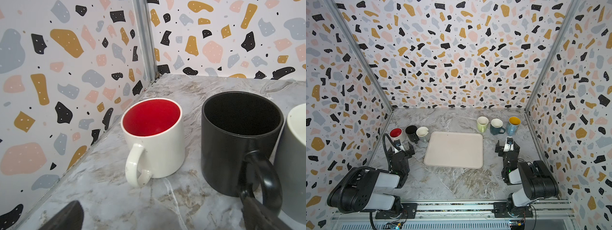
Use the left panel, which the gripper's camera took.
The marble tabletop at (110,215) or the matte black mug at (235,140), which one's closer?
The matte black mug.

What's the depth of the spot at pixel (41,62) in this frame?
~28.3 cm.

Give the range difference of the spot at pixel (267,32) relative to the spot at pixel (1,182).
~11.5 cm.

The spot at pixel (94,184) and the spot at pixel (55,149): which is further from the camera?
The spot at pixel (55,149).

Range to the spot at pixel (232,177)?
~17.1 cm.

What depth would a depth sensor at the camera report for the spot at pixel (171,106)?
~24.0 cm.

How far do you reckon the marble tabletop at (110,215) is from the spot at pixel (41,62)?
~25.2 cm.

